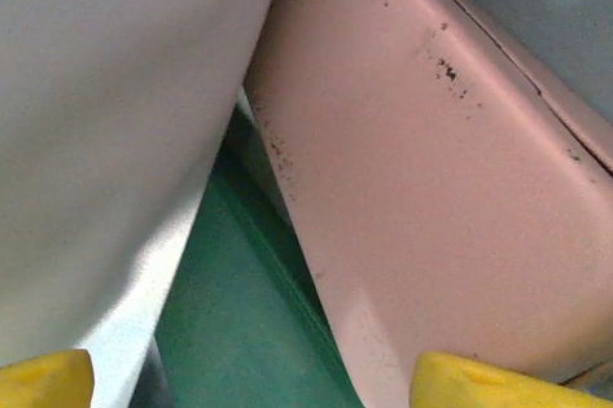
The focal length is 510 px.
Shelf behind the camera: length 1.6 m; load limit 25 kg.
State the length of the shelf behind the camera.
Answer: 1.6 m
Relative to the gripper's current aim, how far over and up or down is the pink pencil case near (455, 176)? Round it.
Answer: Approximately 0.04 metres right and 0.03 metres up.
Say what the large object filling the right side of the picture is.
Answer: It is a pink, box-like object with a rounded edge and some dark specks.
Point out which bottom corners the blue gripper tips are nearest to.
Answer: The gripper tips are yellow, not blue; they're near both bottom corners.
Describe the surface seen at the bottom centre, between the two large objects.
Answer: A smooth, dark green surface.
